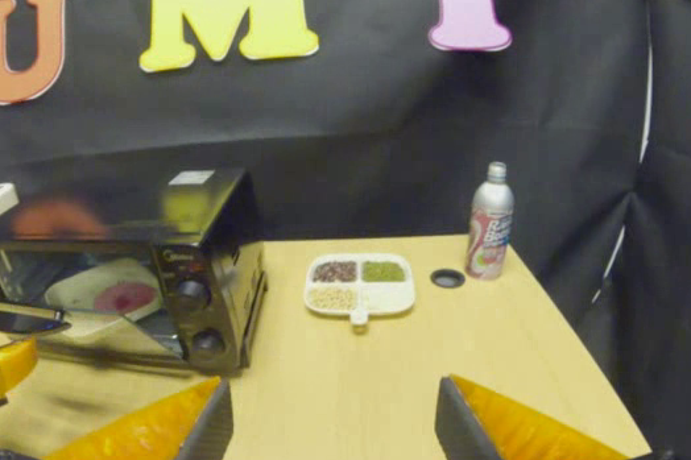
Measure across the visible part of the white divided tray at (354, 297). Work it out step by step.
True span ~ 16.3 cm
Edge pixels: (303, 289), (414, 289)
Span in pixels = 414 - 303 = 111 px
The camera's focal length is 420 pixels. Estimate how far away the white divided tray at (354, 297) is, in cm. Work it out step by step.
Distance from the camera = focal length * true span / span in pixels = 420 * 16.3 / 111 = 61.7 cm
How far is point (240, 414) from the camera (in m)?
0.40
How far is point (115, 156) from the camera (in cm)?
77.4
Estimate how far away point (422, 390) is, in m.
0.42
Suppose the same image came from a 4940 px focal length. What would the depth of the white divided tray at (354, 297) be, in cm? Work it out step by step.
Distance from the camera = focal length * true span / span in pixels = 4940 * 16.3 / 111 = 725.4 cm
